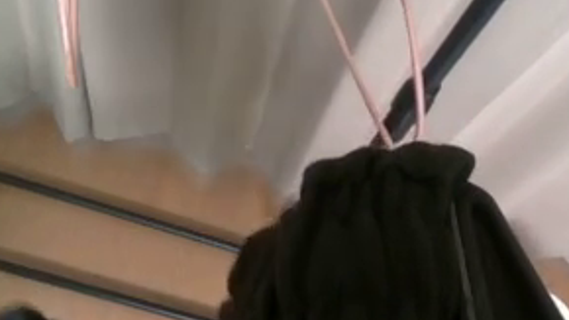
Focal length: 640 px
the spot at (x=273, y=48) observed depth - 106.9 cm
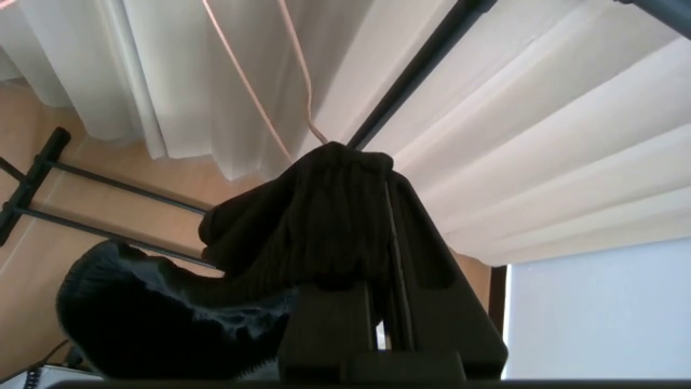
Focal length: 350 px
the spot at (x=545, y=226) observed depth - 109.2 cm
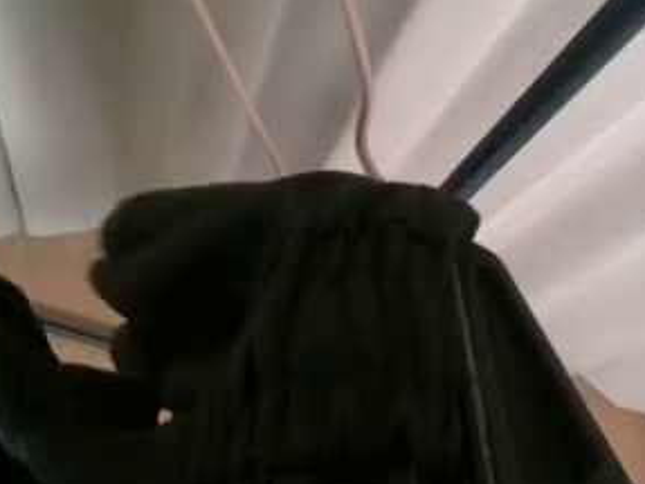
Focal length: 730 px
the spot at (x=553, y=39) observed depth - 68.9 cm
